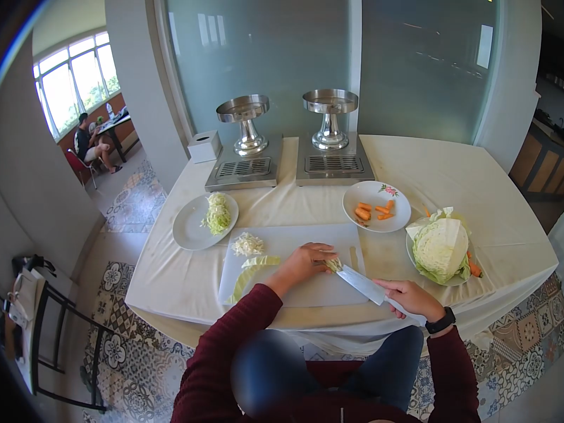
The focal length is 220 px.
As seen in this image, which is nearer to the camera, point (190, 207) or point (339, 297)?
point (339, 297)

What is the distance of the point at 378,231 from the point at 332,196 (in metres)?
0.19

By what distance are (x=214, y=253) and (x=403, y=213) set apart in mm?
545

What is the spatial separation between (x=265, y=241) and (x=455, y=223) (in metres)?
0.48

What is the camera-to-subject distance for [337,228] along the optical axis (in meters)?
0.58

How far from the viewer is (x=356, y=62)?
767mm

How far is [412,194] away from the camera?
63.5 cm

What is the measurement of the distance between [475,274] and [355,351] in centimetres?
76.6

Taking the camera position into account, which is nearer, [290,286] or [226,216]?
[290,286]

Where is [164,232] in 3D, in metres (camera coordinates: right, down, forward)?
(-0.405, 0.070, 0.664)

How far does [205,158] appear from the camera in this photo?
35.31 inches

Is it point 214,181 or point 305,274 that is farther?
point 214,181

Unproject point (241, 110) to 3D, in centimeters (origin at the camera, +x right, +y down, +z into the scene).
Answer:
(-16.6, -39.1, 76.8)

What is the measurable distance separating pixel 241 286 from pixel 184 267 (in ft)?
0.64

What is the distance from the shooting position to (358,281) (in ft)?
1.47

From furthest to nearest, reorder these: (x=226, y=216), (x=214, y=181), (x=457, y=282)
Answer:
1. (x=214, y=181)
2. (x=226, y=216)
3. (x=457, y=282)

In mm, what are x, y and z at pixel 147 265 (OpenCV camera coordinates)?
(-430, 163, 572)

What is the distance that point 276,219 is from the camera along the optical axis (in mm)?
630

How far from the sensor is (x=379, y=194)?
0.62 metres

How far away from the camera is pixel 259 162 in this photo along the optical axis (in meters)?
0.78

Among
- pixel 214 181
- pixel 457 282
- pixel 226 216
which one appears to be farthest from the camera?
pixel 214 181

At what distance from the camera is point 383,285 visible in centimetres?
40.0

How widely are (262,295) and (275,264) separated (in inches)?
4.24
